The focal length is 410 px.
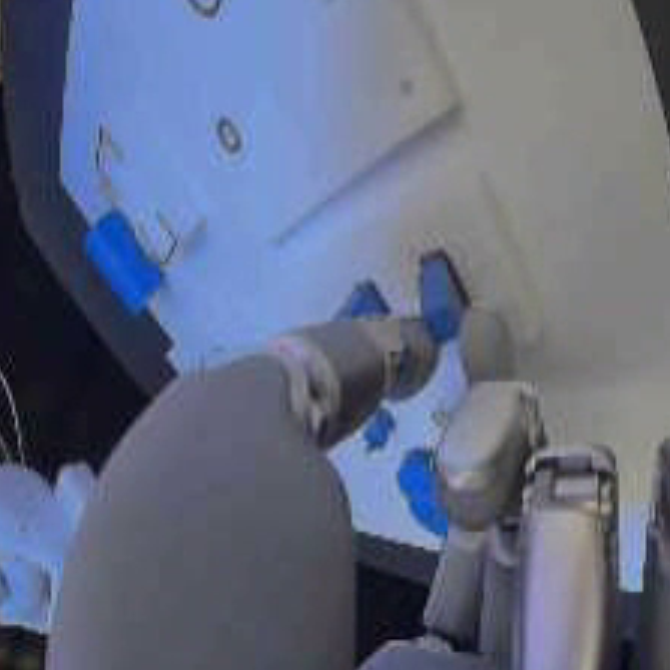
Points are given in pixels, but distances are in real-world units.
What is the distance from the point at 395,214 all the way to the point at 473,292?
35mm

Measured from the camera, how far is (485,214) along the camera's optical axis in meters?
0.120

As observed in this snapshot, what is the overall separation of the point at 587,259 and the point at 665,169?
0.108ft

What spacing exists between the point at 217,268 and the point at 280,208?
0.272ft

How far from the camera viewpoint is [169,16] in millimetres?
149

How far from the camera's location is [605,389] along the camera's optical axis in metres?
0.127

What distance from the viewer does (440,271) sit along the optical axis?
134mm

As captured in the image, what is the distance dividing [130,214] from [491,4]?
0.755 feet

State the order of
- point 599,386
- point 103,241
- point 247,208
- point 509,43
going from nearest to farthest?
1. point 509,43
2. point 599,386
3. point 247,208
4. point 103,241

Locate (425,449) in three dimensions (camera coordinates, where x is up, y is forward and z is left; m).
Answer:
(-0.051, 0.222, -0.050)

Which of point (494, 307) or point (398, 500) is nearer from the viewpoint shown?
point (494, 307)

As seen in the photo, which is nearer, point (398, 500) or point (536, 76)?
point (536, 76)

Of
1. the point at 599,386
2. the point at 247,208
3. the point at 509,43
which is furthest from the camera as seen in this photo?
the point at 247,208

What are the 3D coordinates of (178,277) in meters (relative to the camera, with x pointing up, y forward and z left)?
(0.034, 0.281, 0.109)

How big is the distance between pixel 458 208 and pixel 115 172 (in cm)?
20.5

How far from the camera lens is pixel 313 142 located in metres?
0.141

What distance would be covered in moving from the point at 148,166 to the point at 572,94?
0.659ft

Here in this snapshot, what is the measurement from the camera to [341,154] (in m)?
0.137

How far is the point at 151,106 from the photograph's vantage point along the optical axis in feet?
0.617

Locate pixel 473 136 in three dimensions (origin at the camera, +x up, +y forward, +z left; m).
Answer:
(0.047, 0.111, -0.038)

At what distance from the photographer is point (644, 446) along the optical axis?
0.128 metres

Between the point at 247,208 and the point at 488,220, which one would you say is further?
the point at 247,208

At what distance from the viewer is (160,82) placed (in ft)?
0.570
